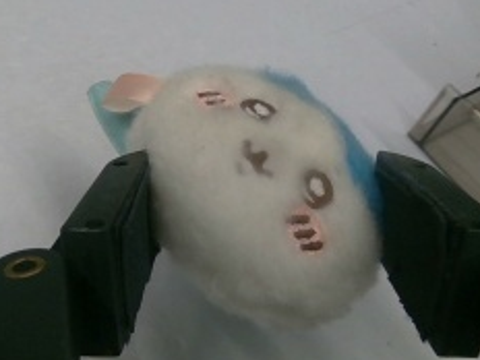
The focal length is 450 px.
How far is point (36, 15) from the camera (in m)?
0.187
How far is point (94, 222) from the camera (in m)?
0.072
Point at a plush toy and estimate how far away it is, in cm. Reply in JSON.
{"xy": [267, 201], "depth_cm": 8.8}
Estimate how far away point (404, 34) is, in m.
0.235
